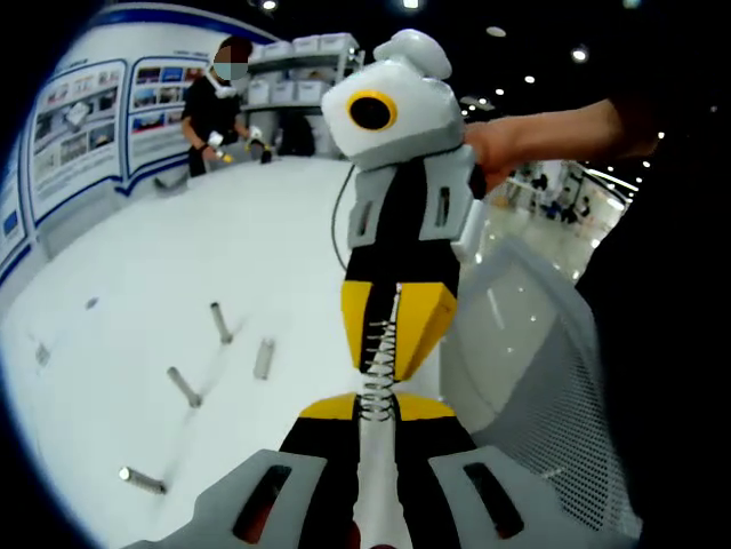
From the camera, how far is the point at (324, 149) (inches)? Approximately 83.4 inches.
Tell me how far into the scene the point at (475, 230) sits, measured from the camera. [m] Approximately 0.110 metres.
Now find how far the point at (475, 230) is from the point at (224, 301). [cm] Approximately 33.7 centimetres.
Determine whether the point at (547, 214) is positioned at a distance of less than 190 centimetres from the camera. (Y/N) N.
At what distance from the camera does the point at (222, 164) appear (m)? Approximately 1.141 metres.
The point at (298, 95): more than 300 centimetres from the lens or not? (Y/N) N.
